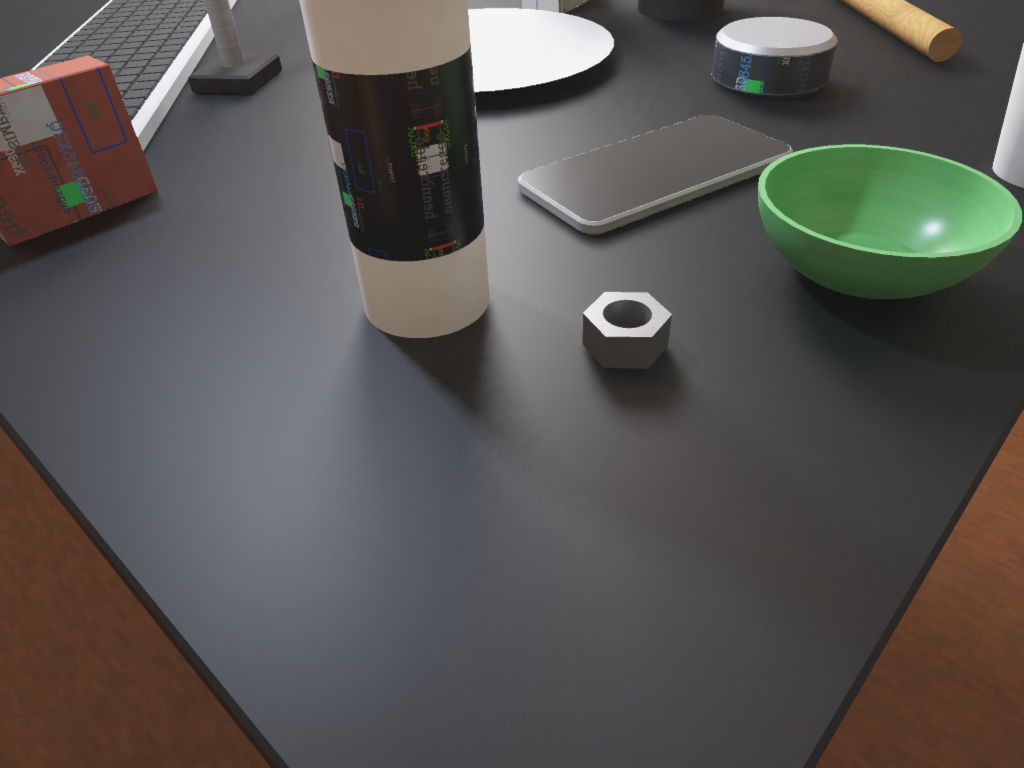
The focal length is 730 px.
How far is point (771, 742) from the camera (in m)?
0.190
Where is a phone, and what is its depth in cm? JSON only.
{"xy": [650, 172], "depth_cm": 42.8}
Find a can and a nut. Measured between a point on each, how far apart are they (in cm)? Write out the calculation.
Can: pixel (773, 57), depth ≈ 50.7 cm
Nut: pixel (626, 341), depth ≈ 29.7 cm
Offset across the image ≈ 24.9 cm
Depth offset = 50.7 - 29.7 = 21.0 cm
Distance = √(offset across the image² + depth offset²) = √(24.9² + 21.0²) = 32.6 cm
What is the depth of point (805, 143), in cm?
46.9
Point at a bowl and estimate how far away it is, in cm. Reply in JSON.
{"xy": [884, 218], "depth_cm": 37.2}
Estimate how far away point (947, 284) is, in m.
0.307
